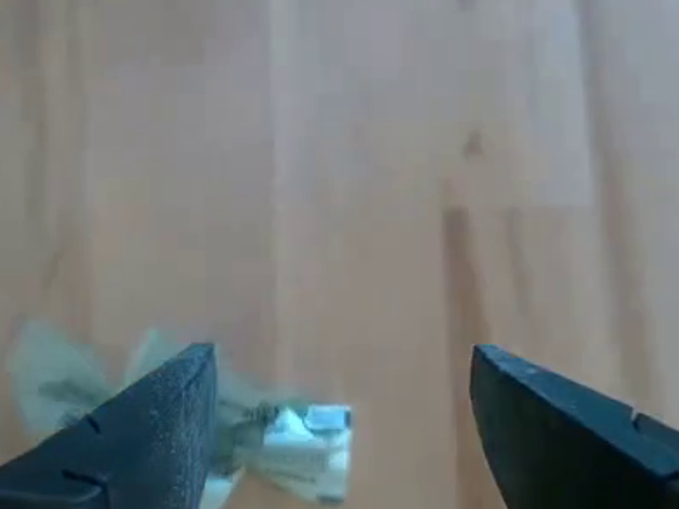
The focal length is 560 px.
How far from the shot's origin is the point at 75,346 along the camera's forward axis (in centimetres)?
13.2

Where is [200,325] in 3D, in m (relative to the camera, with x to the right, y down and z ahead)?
(-0.035, 0.018, 0.138)

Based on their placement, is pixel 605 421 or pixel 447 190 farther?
pixel 447 190

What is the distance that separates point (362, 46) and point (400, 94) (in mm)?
18

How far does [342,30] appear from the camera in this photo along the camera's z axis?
158 millimetres

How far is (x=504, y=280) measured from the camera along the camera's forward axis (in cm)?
15.1

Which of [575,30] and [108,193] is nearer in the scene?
[108,193]

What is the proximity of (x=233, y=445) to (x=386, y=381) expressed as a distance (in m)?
0.041

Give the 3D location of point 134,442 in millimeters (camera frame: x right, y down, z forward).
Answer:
(-25, 23, 66)

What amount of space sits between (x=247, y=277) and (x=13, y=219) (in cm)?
6.1

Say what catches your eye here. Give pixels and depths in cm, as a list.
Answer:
- crumpled packet (287, 431): 12.6 cm

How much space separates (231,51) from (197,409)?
0.103m

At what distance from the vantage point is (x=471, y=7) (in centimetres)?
16.5

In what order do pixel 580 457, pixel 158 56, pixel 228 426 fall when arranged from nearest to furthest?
1. pixel 580 457
2. pixel 228 426
3. pixel 158 56

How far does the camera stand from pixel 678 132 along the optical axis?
167mm

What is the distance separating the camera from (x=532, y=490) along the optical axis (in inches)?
3.35

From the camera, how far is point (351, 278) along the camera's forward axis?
0.145m

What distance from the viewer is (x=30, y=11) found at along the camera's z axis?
14.7 centimetres
